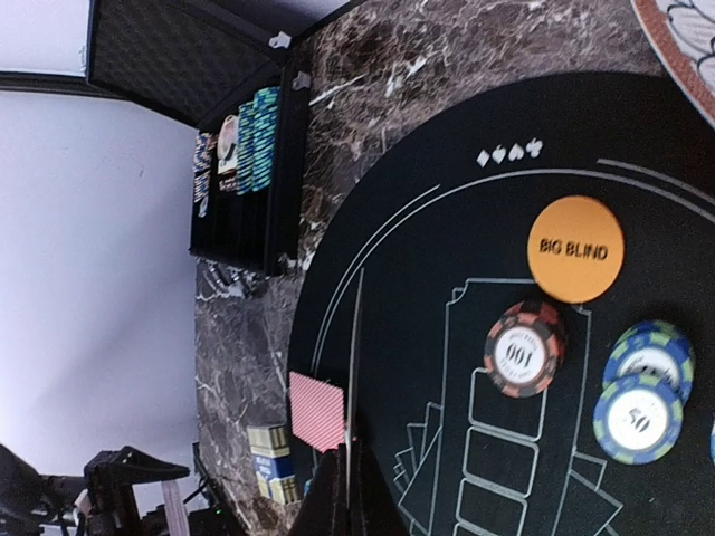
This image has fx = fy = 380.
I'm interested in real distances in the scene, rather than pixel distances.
Euclidean the spot at (202, 179)–the spot at (524, 513): 55 centimeters
the spot at (202, 179) or the spot at (501, 243) farther away: The spot at (202, 179)
camera-to-spot at (636, 255) distance: 13 centimeters
depth order the spot at (534, 217) vs the spot at (604, 150) - farther: The spot at (534, 217)
lens-to-spot at (524, 513) distance: 17 centimeters
the spot at (642, 247) camera distance: 13 centimeters
